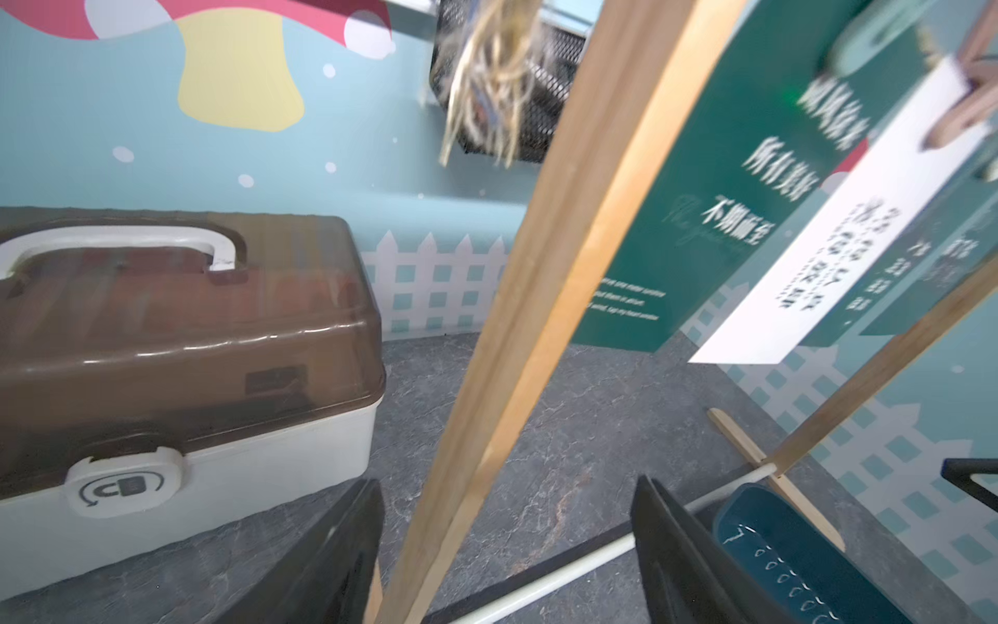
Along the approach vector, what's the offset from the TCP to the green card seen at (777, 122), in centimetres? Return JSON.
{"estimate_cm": 6.2}
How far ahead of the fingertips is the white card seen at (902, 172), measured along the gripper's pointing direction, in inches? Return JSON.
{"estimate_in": 4.0}
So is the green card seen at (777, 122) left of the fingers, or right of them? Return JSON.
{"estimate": "right"}
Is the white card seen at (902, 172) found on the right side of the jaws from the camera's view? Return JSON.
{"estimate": true}
